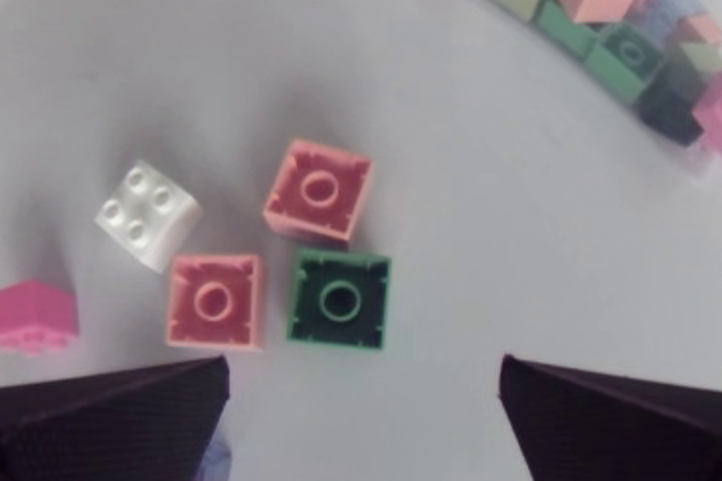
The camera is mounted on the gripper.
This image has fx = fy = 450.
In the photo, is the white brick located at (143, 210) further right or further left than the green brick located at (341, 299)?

left

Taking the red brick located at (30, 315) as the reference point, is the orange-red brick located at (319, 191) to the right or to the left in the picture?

right

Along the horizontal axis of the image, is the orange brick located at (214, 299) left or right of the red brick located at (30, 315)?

right

